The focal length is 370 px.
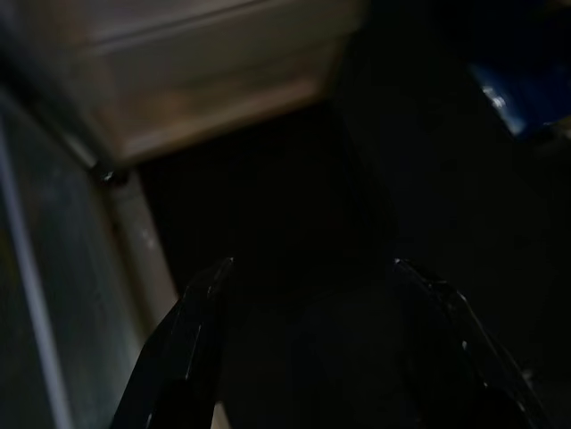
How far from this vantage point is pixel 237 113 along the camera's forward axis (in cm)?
54.7

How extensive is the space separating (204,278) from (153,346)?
25mm

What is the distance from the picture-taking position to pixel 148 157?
565 millimetres

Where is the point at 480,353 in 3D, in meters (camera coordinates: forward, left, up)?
(0.069, -0.037, -0.027)

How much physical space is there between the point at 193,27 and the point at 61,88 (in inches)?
5.79

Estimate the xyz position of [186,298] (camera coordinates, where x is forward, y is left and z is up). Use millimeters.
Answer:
(87, 25, -21)

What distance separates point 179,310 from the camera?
0.273 feet

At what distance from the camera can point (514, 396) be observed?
6.1cm

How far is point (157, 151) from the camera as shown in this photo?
0.558 m

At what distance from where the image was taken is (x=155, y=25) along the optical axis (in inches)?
13.67

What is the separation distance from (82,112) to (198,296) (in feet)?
1.344

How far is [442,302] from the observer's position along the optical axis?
0.082 metres

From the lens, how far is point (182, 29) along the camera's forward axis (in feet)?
1.187

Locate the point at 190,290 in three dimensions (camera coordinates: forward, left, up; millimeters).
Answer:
(91, 25, -20)

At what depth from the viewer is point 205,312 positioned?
0.082 meters
